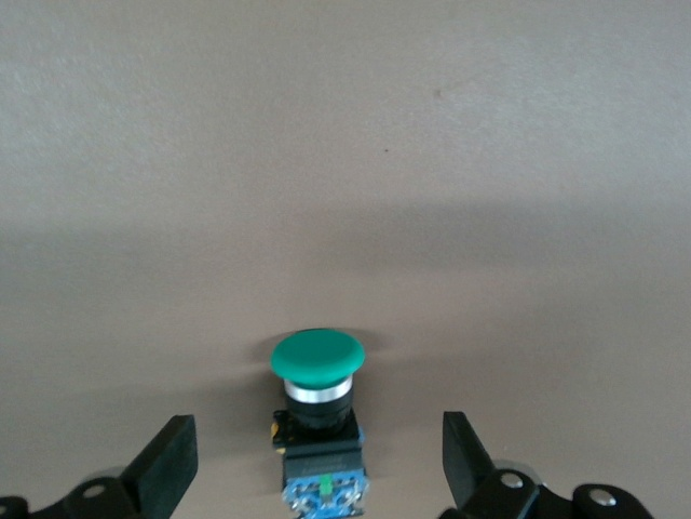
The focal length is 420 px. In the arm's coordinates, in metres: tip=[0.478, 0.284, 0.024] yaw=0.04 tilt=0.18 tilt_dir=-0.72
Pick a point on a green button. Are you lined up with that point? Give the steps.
Green button: pixel (316, 372)
Going straight down, the gripper lands at: (321, 412)
Offset right in the image: about -0.001 m
Offset up in the image: about 0.019 m
Image right, in the arm's axes = (cos(yaw), sin(yaw)) = (cos(0.04), sin(0.04)) = (0.999, 0.040)
Image up, in the arm's axes = (-sin(yaw), cos(yaw)) = (-0.040, 0.999)
Move = offset right * image right + offset up * image up = -0.001 * (0.999, 0.040) + 0.019 * (-0.040, 0.999) = (-0.002, 0.019) m
Target = tip + move = (0.478, 0.284) + (-0.002, 0.019) = (0.476, 0.303) m
Length of the move = sqrt((-0.002)^2 + 0.019^2) = 0.019 m
Lined up (within 0.02 m)? 0.019 < 0.02, so yes
